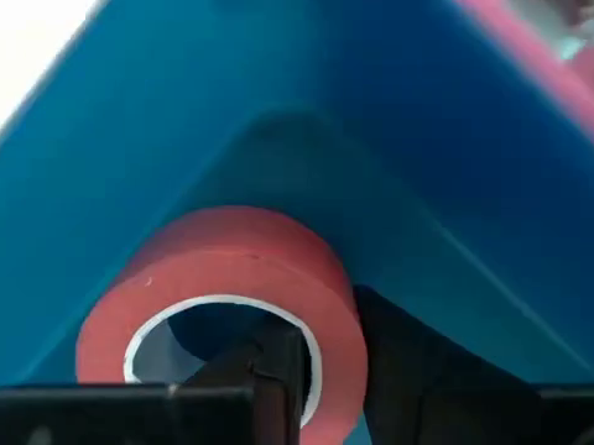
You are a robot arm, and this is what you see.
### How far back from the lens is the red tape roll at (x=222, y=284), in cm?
~7.6 cm

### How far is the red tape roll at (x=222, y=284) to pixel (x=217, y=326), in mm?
~40 mm

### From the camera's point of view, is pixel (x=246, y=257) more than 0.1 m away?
No

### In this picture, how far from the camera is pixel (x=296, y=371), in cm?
~6.6 cm

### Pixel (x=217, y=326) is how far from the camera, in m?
~0.112 m

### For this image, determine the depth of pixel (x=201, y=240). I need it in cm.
~7.9 cm

